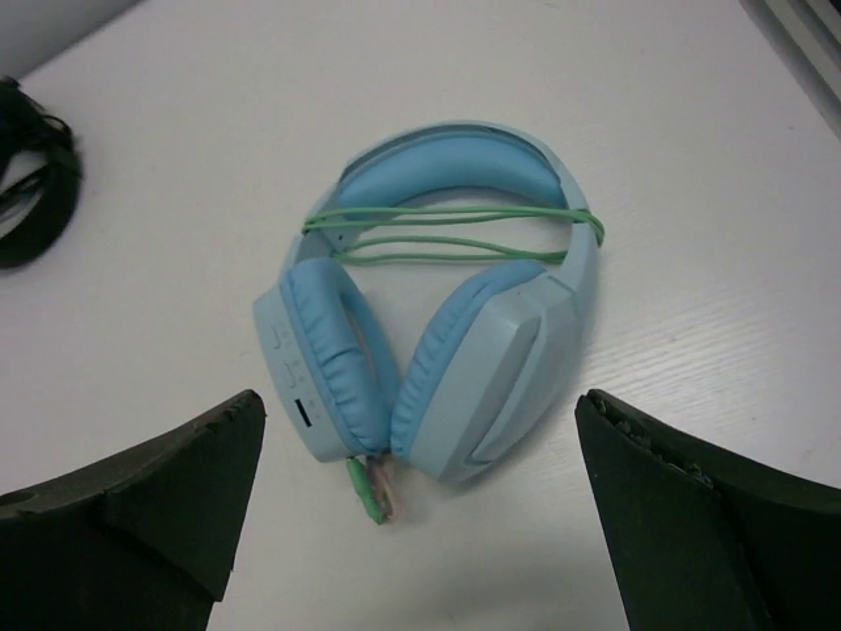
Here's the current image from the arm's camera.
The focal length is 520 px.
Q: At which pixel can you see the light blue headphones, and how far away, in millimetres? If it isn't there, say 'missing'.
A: x=434, y=330, 230 millimetres
